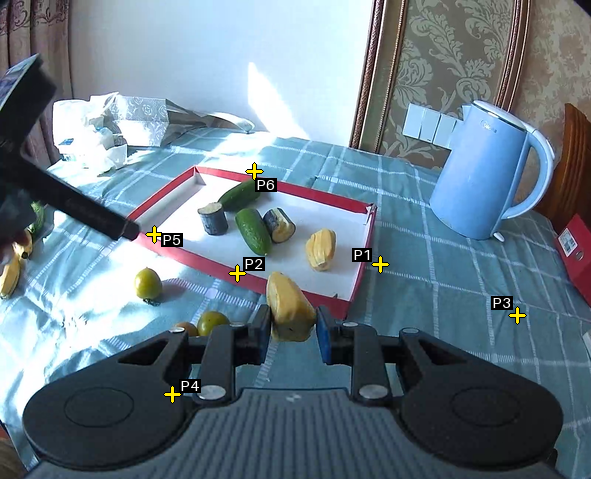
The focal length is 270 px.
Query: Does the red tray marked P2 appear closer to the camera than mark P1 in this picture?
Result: yes
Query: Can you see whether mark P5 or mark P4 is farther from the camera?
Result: Mark P5 lies farther out.
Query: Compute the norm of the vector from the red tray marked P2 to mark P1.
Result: They're about 19.0 cm apart.
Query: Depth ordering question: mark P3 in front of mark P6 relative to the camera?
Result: yes
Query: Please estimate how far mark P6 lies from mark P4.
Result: Estimated: 49.6 cm.
